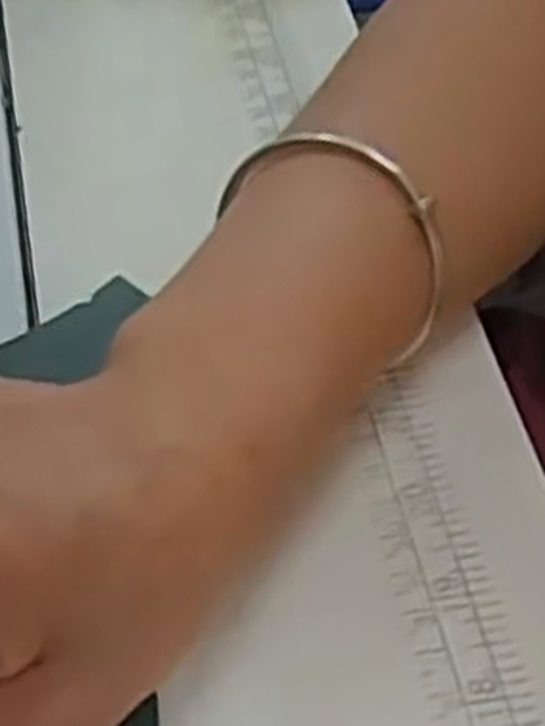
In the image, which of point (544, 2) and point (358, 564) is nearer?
point (358, 564)

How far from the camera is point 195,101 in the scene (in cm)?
46.0

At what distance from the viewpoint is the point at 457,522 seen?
30.6cm

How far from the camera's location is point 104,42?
440 millimetres

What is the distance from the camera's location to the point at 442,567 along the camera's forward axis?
0.298 m

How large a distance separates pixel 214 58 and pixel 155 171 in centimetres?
5.4

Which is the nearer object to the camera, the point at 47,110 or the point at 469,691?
the point at 469,691

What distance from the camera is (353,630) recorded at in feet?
0.931

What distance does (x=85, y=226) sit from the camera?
493 mm

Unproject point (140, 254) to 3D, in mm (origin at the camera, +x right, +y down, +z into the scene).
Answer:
(-54, -44, 503)

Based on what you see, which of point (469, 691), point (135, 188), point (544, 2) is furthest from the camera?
point (135, 188)

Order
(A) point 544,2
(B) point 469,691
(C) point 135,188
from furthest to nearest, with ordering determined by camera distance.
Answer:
(C) point 135,188 → (A) point 544,2 → (B) point 469,691

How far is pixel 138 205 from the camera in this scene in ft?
1.601

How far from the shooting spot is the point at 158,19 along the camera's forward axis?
17.34 inches

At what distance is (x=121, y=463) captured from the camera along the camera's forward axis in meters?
0.233

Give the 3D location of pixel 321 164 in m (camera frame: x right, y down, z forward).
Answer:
(0.012, -0.048, 0.300)

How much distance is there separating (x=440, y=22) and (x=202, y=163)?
151 millimetres

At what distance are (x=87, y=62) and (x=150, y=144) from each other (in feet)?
0.144

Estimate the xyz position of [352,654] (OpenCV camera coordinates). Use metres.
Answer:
(0.017, 0.065, 0.280)

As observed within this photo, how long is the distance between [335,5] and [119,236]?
0.126 m

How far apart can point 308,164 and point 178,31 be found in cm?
16.2

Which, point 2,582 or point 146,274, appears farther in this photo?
point 146,274

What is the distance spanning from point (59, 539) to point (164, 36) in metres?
0.274
